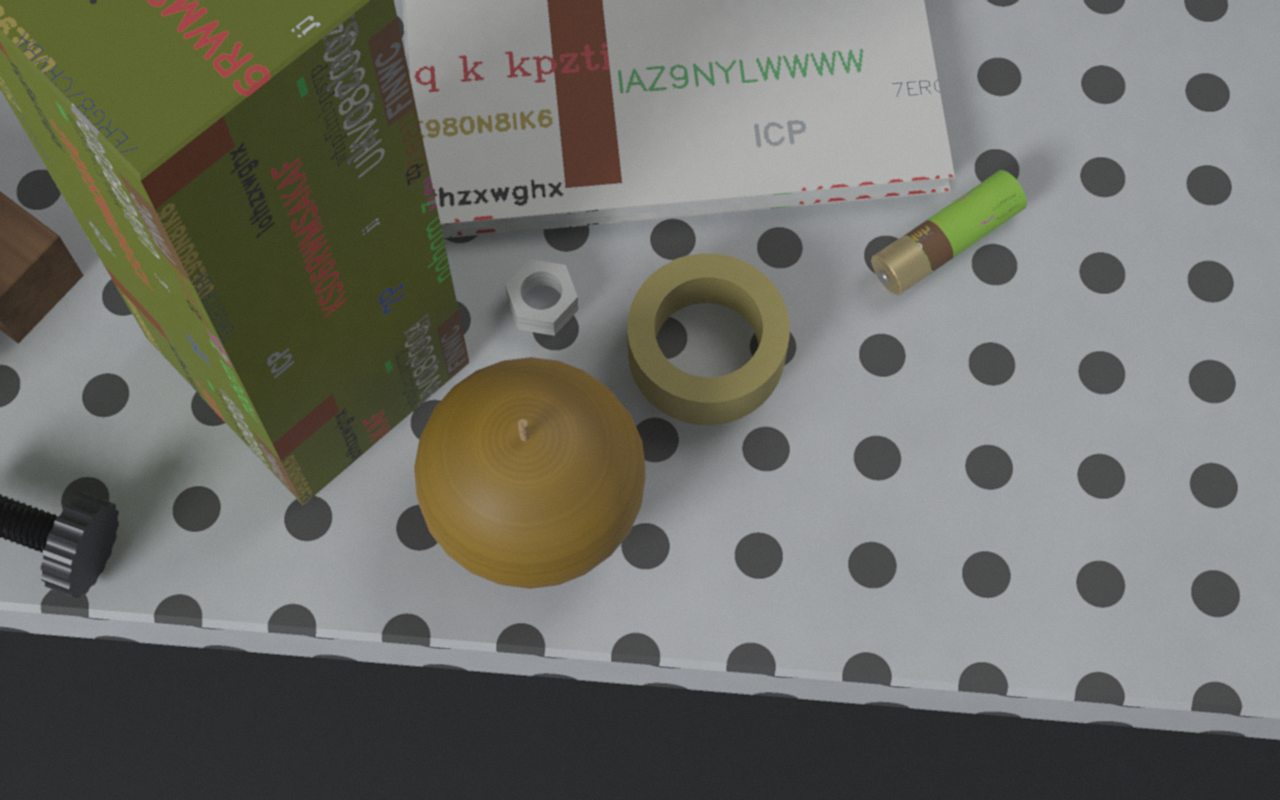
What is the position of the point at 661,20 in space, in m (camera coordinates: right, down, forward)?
(0.007, -0.120, 0.642)

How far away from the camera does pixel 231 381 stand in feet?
1.70

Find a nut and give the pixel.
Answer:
(541, 277)

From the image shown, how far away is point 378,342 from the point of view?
548mm

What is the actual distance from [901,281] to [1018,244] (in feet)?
0.14

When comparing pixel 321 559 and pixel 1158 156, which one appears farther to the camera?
pixel 1158 156

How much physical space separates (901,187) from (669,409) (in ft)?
0.34

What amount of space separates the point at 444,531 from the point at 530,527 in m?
0.03

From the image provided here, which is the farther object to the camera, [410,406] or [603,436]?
[410,406]

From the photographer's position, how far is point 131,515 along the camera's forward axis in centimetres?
59.4

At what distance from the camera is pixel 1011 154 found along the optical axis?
63.7cm

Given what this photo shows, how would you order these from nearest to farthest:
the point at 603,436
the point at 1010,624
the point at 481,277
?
the point at 603,436, the point at 1010,624, the point at 481,277

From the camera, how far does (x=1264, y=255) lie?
0.62 m

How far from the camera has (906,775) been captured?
134.9cm

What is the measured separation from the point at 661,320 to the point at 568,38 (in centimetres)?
9.9

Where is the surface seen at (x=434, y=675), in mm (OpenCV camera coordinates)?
(-139, 187, 1373)

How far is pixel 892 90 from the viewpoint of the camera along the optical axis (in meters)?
0.63

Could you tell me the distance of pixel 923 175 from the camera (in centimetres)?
62.2
